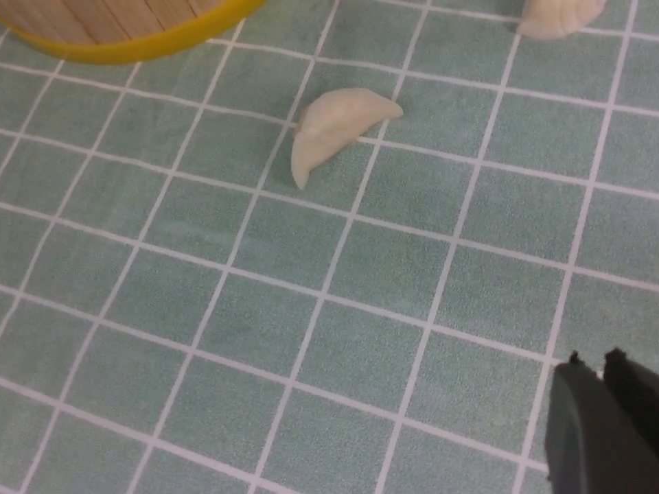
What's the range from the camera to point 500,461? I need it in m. ~0.232 meters
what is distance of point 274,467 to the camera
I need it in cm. ~24.9 centimeters
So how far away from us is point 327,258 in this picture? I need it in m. ~0.278 meters
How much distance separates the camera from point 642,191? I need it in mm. ~258 millimeters
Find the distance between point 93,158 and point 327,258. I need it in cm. ~14.2 centimeters
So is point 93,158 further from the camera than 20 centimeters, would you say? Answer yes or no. yes
